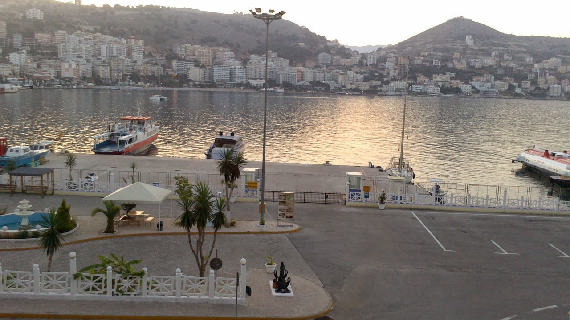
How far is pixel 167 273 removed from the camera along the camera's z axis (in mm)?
14219

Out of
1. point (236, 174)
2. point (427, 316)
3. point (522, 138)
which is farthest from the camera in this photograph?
point (522, 138)

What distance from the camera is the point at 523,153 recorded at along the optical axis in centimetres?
5372

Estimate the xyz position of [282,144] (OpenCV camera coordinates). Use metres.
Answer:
(-0.26, -2.02, 63.44)

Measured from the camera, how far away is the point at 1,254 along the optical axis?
15.4 metres

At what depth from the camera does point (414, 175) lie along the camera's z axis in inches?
1730

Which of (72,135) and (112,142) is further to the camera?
(72,135)

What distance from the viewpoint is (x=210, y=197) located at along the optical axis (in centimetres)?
1360

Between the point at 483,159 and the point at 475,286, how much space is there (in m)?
47.1

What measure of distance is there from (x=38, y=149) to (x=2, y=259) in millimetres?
22365

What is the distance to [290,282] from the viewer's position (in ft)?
45.0

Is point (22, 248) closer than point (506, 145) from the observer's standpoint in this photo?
Yes

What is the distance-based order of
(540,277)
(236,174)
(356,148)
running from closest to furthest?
(540,277), (236,174), (356,148)

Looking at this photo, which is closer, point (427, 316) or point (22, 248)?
point (427, 316)

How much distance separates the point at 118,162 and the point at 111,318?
964 inches

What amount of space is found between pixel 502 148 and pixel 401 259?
5719cm

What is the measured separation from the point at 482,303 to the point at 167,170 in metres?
22.8

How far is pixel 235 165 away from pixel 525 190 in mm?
31520

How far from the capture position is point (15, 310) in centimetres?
1143

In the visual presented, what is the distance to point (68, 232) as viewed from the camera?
1739 cm

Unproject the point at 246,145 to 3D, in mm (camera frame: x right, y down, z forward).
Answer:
(-4726, -1776, 60875)

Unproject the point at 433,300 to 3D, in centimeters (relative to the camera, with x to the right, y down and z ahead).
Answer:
(394, 372, 1313)

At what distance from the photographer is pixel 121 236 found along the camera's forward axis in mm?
17469
